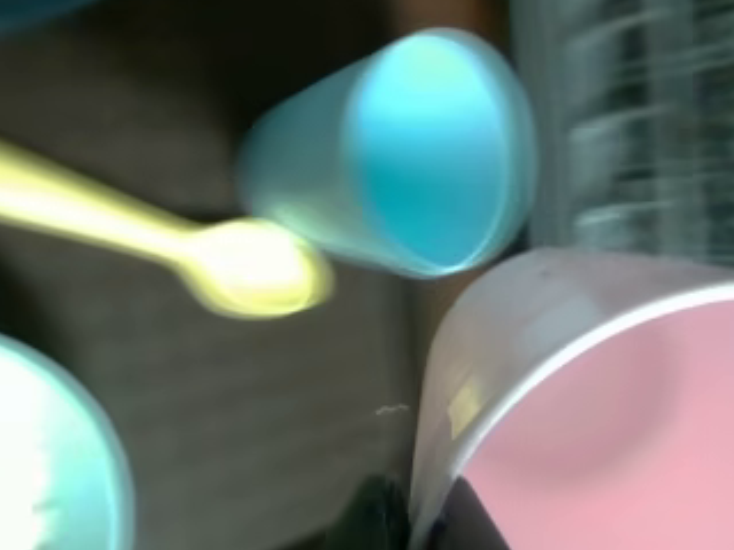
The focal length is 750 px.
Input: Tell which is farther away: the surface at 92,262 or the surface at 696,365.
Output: The surface at 92,262 sits farther back.
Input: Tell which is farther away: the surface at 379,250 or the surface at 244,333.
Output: The surface at 244,333 sits farther back.
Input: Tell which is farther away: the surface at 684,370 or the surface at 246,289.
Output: The surface at 246,289 sits farther back.
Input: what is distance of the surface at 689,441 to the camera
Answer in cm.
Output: Looks like 14.6 cm.
